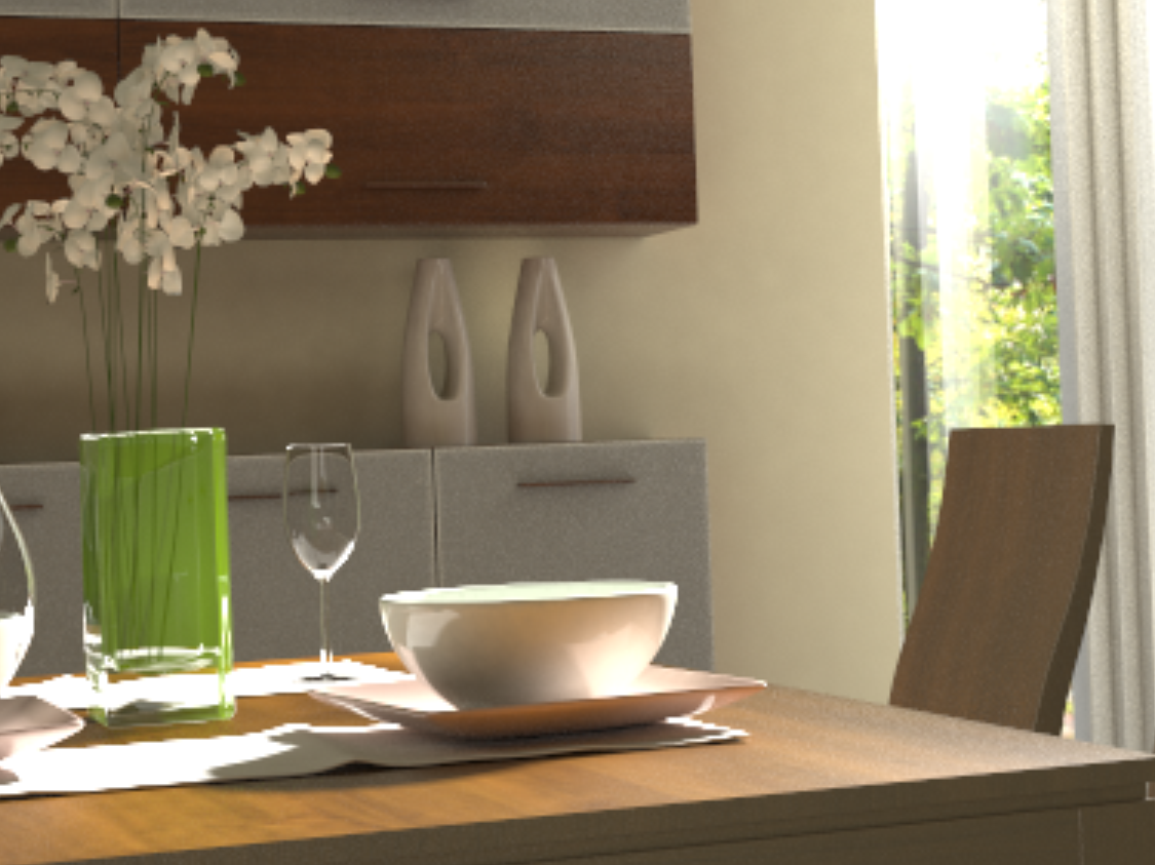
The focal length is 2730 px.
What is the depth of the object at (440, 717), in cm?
214.6
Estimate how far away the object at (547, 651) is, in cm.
214.7
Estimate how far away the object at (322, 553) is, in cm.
268.8
